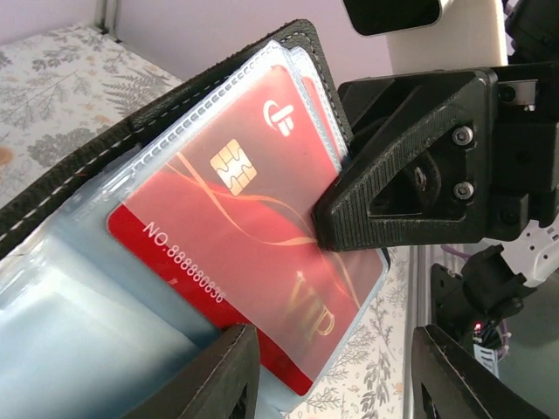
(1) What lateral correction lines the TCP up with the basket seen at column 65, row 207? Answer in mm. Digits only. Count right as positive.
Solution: No basket in view.
